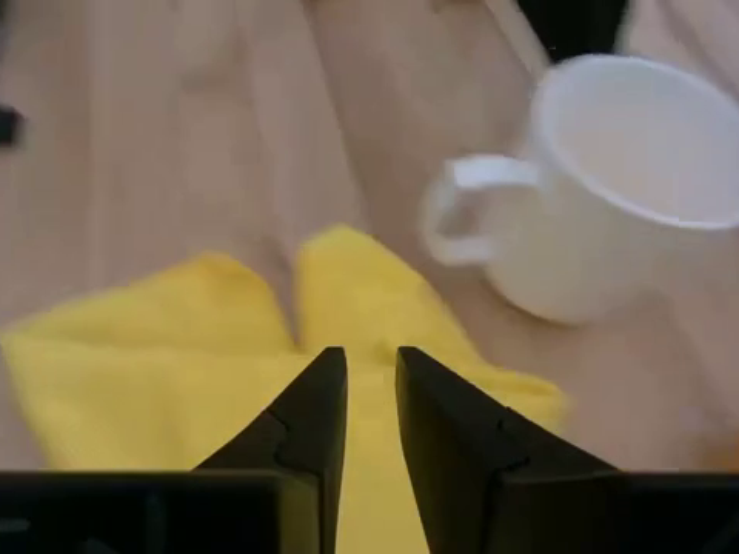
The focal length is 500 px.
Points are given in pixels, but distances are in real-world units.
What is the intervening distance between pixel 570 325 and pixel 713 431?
7.3 cm

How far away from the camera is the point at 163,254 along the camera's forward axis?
22.5 cm

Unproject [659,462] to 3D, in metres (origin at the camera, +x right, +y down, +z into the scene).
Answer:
(0.121, 0.078, 0.217)

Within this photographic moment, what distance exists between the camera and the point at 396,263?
22.9cm

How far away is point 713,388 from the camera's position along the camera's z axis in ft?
0.786

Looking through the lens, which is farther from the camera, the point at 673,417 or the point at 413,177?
the point at 413,177

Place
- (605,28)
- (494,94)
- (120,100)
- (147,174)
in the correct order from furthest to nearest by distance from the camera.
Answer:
(494,94) > (120,100) > (147,174) > (605,28)

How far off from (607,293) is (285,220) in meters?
0.147

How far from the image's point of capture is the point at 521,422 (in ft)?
0.239

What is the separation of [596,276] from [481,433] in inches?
6.04

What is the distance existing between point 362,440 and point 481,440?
0.112m

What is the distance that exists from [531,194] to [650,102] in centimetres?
6.5

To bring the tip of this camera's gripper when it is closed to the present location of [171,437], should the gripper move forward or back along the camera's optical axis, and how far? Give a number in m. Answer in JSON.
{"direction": "forward", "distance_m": 0.054}

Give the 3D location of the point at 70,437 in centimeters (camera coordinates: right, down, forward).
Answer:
(-10.4, 5.6, 16.4)

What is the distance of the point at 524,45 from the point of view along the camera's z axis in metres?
0.351

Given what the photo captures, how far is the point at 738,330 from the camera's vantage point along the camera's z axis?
25.9 centimetres

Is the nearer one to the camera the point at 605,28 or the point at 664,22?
the point at 605,28

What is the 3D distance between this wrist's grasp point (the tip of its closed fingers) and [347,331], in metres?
0.101

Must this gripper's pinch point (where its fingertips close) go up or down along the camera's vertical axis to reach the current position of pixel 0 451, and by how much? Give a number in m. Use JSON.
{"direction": "down", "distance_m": 0.045}

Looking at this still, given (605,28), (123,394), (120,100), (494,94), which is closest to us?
(123,394)

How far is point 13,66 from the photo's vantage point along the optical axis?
273mm

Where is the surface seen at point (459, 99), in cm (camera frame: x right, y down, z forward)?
(5.4, -10.9, 31.2)

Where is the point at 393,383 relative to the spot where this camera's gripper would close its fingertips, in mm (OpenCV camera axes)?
(7, 20, 76)

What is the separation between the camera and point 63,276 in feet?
0.695

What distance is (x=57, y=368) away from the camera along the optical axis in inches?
6.64

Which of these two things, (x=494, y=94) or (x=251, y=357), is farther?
(x=494, y=94)

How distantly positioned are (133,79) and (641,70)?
0.258 metres
